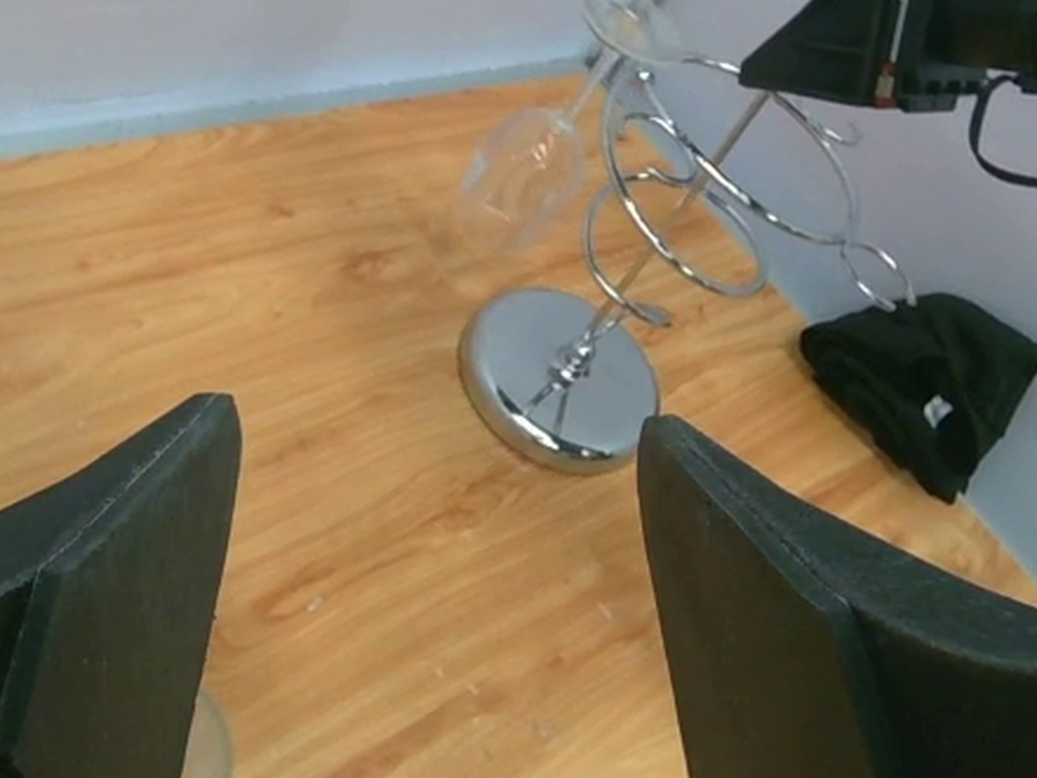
i wonder if the black cloth is wider than 300 millimetres
nope

Camera-to-black cloth range? A rough figure will do. Say it as you would aloud.
seven hundred sixty-eight millimetres

